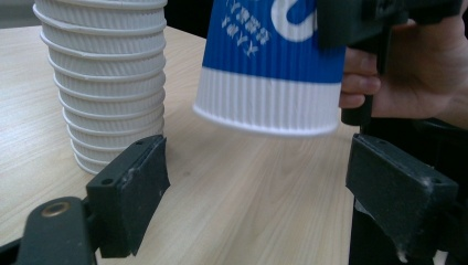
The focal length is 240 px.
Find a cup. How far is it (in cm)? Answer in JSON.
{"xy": [276, 66], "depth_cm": 9.2}
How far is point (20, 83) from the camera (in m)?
0.288
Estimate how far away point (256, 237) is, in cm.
18.3
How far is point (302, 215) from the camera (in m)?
0.209
